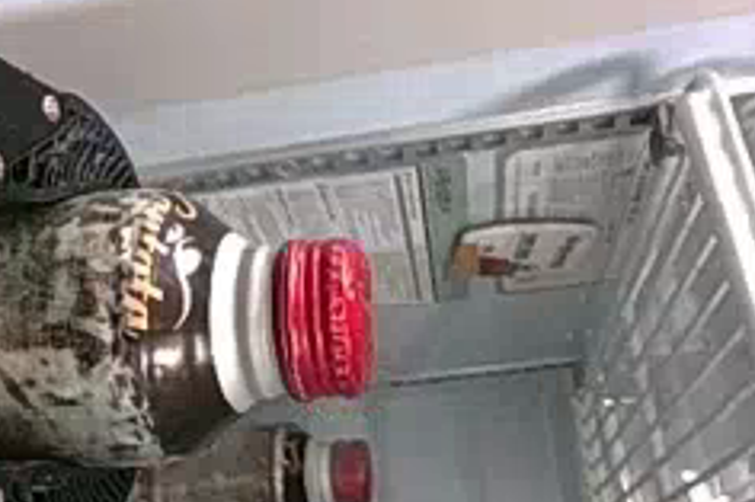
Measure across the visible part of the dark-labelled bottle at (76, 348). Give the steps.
True size ≈ 5.3 cm
Edges: (71, 202), (81, 460)
Size in pixels = √((81 − 71)² + (460 − 202)²) = 258 px
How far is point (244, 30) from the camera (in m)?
0.228
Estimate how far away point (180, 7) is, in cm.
22.0
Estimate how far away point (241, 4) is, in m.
0.220
